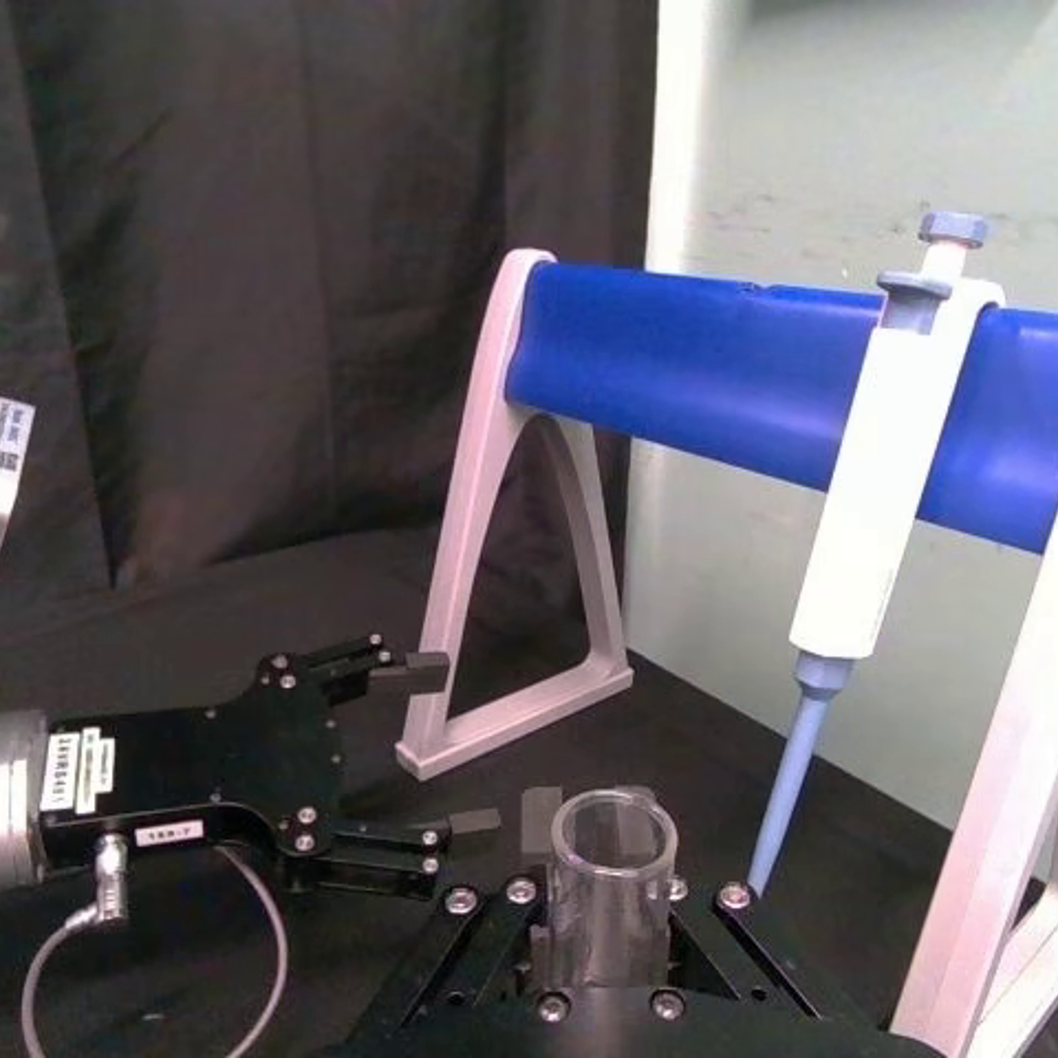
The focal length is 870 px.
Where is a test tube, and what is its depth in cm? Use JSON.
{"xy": [616, 838], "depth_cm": 13.9}
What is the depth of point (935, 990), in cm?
27.3
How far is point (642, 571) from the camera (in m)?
1.038
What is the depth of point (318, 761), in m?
0.313
